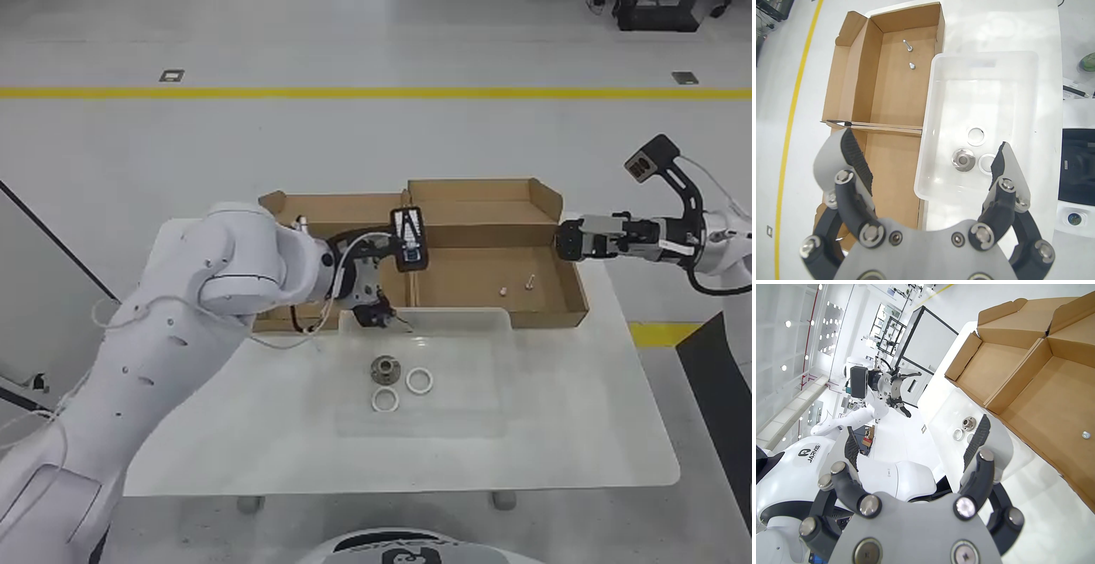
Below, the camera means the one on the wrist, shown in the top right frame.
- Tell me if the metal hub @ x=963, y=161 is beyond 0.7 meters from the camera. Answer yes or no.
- no
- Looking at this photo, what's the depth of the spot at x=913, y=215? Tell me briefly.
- Looks like 0.384 meters.
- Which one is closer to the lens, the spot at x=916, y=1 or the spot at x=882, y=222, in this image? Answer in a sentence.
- That's the spot at x=882, y=222.
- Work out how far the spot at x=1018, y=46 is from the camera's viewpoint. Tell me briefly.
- Somewhere near 0.339 meters.
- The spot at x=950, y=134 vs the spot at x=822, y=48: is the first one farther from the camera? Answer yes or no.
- no
